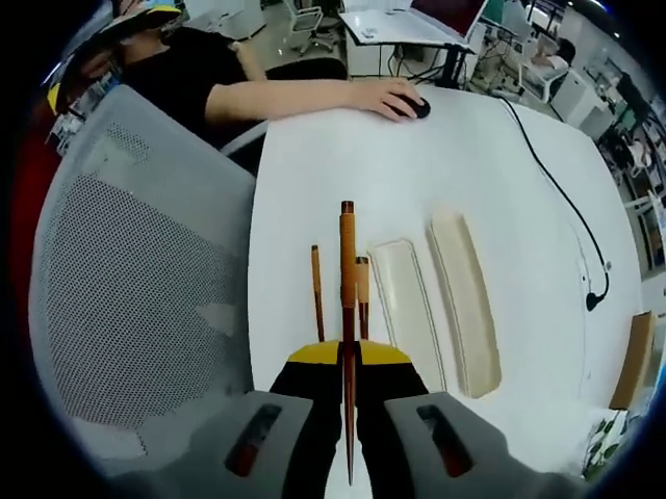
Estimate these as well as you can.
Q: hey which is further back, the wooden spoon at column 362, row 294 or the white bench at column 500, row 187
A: The white bench.
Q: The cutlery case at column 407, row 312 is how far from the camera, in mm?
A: 242 mm.
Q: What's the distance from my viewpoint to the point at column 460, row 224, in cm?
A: 25.6 cm.
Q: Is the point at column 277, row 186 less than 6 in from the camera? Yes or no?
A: No.
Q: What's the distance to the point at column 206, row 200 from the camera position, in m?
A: 0.249 m.
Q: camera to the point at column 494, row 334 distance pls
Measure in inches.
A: 8.1 in.
